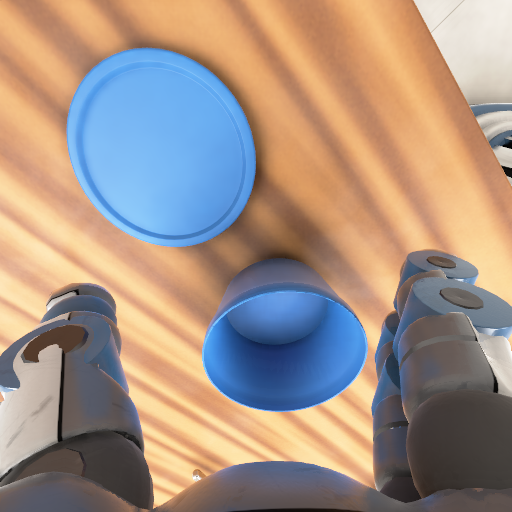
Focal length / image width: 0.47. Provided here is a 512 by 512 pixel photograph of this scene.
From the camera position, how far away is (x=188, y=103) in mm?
120

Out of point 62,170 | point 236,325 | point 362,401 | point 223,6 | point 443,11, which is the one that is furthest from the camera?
point 443,11

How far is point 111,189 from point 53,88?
51mm

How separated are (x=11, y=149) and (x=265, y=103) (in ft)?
0.44

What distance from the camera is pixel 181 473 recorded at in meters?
0.28

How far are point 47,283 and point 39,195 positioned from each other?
60mm

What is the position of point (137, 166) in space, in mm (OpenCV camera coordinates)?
(-61, -46, 132)

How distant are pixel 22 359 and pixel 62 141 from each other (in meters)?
0.12

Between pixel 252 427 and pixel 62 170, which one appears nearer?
pixel 62 170

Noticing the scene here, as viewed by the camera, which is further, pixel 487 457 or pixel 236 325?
pixel 236 325

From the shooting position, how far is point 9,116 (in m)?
0.13

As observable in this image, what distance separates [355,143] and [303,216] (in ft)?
0.15

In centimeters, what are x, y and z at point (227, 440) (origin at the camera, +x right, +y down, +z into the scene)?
(-2.8, 18.1, 25.0)

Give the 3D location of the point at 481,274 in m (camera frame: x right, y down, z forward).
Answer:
(0.153, 0.013, 0.173)

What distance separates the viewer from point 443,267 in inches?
3.39

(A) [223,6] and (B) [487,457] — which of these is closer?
(B) [487,457]

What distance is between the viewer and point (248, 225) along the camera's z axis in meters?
0.15

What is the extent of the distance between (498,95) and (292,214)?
1.08 meters

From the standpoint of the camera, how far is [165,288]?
173 millimetres

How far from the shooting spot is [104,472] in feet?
0.15

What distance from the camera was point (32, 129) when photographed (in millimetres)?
130

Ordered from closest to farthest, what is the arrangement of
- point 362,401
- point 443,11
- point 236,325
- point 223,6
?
point 223,6 < point 236,325 < point 362,401 < point 443,11

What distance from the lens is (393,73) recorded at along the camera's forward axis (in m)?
0.12
